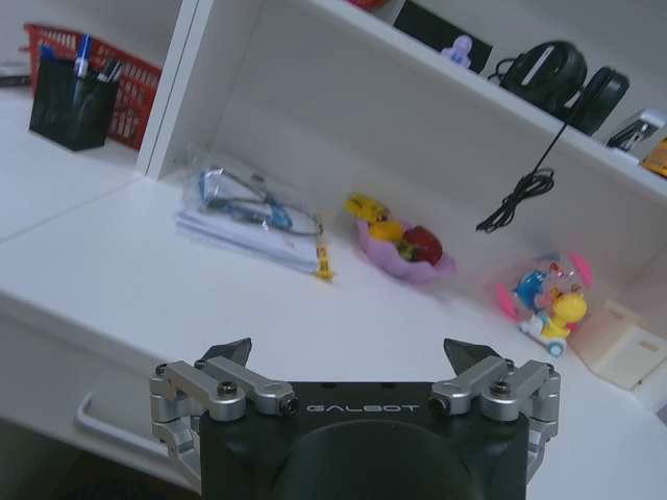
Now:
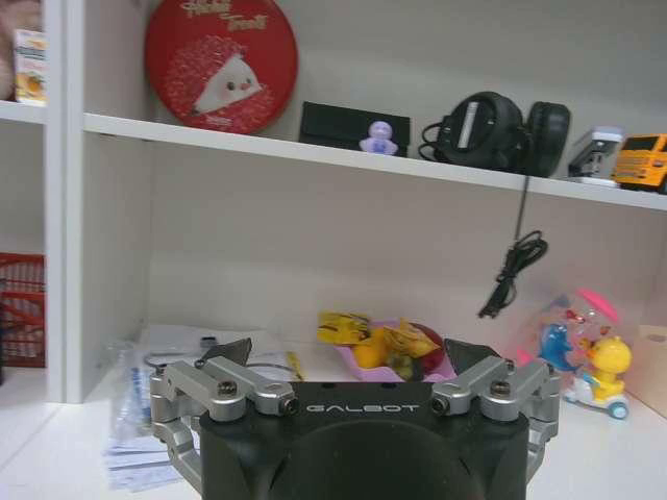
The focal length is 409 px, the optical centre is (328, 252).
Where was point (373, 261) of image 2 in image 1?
[411, 166]
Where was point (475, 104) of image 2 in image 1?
[551, 49]
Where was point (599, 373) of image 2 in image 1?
[555, 317]
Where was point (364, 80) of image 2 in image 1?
out of view
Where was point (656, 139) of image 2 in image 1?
out of view
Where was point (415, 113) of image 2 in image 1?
[498, 40]
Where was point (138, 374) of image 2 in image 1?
[203, 176]
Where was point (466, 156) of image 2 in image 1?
[524, 92]
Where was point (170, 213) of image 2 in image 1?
[259, 61]
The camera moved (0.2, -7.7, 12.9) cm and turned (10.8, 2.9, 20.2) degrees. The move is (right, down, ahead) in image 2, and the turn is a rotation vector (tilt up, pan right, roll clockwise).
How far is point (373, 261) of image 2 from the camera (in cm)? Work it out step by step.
Same point in image 1: (411, 166)
Lens distortion: small
Without the rotation = (411, 166) rotated by (-10.8, -2.9, -20.2) degrees = (368, 224)
Parallax in y = 224 - 261 = -37 px
Pixels from centre = 224 - 252 = -28 px
Depth = (focal length · move down - pixels from centre · move ahead) / parallax = (409 · (-7.7) - (-28) · 12.9) / (-37) = (-3149.3 - (-361.2)) / (-37) = -2788.1 / (-37) = 75.4 cm
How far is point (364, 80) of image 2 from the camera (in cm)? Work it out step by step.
Same point in image 1: out of view, so can't triangulate
Depth ≈ 67.2 cm
